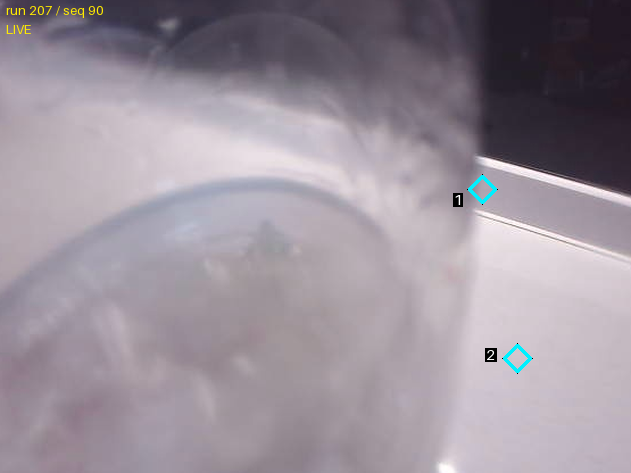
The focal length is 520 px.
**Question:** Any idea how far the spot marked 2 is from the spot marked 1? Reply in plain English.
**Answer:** Going straight from the spot marked 2 to the spot marked 1 covers 22.3 centimeters.

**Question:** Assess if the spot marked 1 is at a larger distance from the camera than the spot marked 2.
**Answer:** yes

